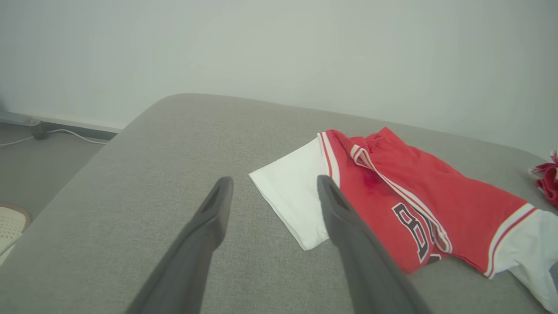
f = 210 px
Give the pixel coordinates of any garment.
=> <414, 213>
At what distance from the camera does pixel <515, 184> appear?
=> Maybe 39.9 centimeters.
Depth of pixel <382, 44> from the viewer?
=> 57.8 centimeters or so.
